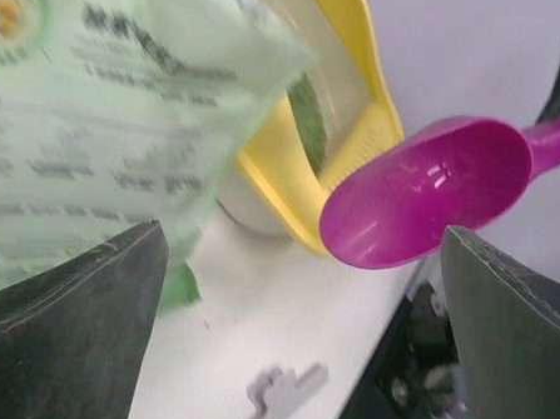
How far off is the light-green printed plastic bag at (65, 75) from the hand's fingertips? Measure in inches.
Around 7.9 inches, I'd say.

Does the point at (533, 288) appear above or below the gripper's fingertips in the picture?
In the picture, the point at (533, 288) is below the gripper's fingertips.

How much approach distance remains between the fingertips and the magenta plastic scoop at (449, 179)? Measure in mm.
Roughly 78 millimetres ahead of the tips.

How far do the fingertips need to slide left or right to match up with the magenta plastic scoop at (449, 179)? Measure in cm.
Just about 6.4 centimetres right.

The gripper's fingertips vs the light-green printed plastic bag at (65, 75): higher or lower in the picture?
In the picture, the gripper's fingertips appear lower than the light-green printed plastic bag at (65, 75).

